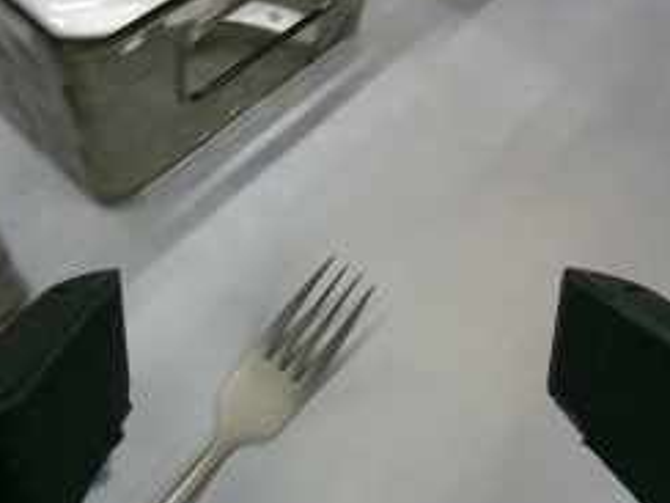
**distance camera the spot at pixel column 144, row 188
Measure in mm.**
Around 214 mm.

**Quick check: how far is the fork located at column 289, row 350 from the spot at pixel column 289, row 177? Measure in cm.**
Best guess: 7.1 cm.

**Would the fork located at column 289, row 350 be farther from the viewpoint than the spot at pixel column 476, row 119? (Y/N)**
N

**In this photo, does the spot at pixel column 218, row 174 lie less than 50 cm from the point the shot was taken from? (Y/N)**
Y

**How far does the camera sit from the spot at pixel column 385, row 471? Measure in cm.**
The camera is 18.7 cm from the spot at pixel column 385, row 471.

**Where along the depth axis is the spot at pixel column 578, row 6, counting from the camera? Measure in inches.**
Estimated at 12.7 in.

